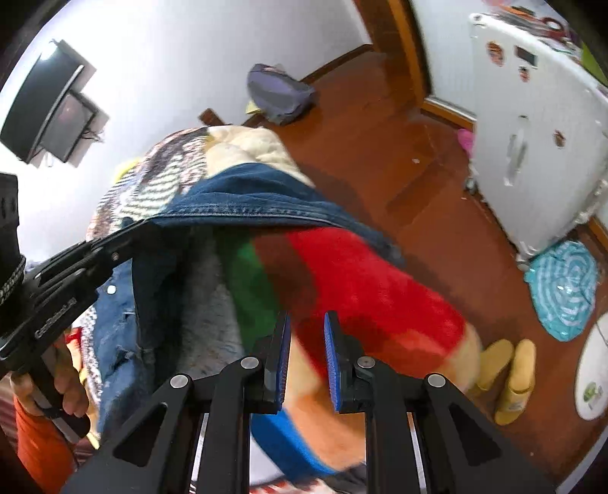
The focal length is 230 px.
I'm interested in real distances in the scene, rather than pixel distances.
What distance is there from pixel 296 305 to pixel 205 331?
0.350 feet

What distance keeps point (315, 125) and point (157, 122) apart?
3.372 feet

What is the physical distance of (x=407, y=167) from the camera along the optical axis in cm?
80.5

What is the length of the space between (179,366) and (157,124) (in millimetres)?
1576

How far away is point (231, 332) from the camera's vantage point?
174mm

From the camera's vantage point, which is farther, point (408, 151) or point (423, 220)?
point (408, 151)

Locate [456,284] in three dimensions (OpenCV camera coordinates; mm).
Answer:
(438, 81, 579)

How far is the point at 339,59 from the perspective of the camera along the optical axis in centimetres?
138.6

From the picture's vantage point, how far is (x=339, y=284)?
151 mm

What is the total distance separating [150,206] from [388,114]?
1.11 meters

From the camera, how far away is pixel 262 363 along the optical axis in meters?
0.08

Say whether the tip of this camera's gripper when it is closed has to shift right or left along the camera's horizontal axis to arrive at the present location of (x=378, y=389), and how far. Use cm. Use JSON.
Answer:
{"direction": "right", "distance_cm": 2.1}

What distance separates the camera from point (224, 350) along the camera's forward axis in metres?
0.17

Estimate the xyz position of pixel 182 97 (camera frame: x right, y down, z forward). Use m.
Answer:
(-0.797, -1.021, 1.081)

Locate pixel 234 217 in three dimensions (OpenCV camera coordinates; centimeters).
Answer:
(-5.3, -2.8, 16.3)

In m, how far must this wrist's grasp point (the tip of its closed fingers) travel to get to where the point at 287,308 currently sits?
0.02

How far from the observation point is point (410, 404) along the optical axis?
6.1 cm

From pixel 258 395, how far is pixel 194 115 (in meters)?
1.69

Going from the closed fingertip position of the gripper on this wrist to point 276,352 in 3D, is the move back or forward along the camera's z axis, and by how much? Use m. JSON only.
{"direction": "back", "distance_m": 0.049}

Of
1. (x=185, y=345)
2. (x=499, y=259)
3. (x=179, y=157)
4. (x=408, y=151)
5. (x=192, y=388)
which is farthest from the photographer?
(x=408, y=151)

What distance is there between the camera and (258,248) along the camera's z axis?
0.18 m

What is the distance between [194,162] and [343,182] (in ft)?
2.15

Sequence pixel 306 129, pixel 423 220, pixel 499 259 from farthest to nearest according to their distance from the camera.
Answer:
1. pixel 306 129
2. pixel 423 220
3. pixel 499 259

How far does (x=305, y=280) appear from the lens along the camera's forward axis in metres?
0.16

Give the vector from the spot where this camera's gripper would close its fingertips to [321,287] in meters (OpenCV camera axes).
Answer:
(0.008, -0.016, 0.022)

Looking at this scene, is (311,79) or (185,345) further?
(311,79)

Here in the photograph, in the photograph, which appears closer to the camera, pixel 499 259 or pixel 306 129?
pixel 499 259
